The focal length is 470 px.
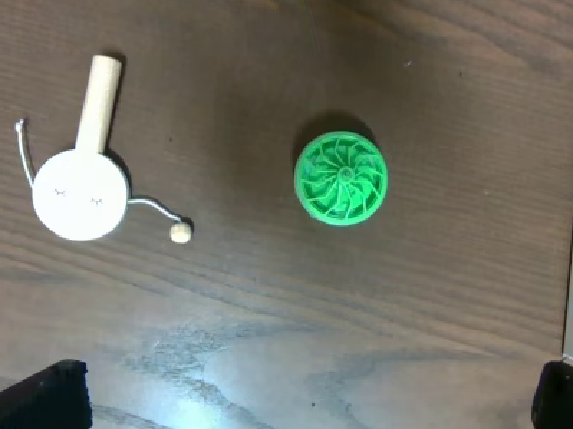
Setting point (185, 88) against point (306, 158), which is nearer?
point (306, 158)

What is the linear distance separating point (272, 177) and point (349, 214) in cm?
5.3

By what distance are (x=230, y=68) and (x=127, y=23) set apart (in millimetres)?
65

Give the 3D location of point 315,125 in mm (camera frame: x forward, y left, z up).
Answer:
(280, -18, 53)

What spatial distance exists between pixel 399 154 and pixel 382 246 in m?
0.057

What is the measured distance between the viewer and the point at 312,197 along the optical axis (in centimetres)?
25.3

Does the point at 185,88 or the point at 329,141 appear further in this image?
the point at 185,88

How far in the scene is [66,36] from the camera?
0.899 ft

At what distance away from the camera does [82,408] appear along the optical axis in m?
0.095

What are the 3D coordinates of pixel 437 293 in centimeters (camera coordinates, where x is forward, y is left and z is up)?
(28.0, -9.2, -4.8)

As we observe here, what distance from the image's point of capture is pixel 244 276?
0.900ft

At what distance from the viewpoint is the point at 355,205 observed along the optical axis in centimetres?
25.5

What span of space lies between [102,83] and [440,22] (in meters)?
0.204

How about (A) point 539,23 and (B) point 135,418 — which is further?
(A) point 539,23

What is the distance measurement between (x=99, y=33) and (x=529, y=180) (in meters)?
0.273

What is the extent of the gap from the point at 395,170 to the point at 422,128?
0.031 m

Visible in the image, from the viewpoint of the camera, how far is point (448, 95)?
0.285m

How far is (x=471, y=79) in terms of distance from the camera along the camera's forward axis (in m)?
0.286

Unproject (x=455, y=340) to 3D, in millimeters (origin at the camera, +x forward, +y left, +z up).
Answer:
(279, -104, -77)

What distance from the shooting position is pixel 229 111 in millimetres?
277

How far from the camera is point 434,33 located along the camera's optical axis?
28.5 centimetres
